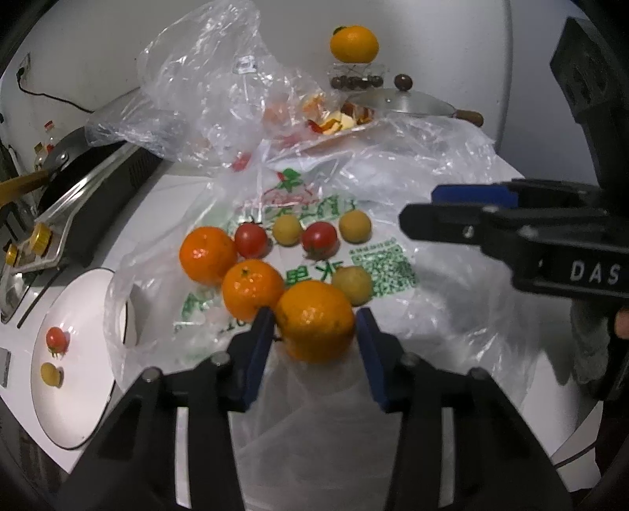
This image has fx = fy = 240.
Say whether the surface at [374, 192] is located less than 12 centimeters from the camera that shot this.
nope

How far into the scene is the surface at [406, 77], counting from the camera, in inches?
10.3 inches

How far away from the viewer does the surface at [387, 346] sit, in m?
0.086 meters

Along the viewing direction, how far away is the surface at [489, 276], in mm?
144 millimeters

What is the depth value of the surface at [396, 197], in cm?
19.6 centimeters

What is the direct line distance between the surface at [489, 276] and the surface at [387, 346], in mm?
119 millimeters

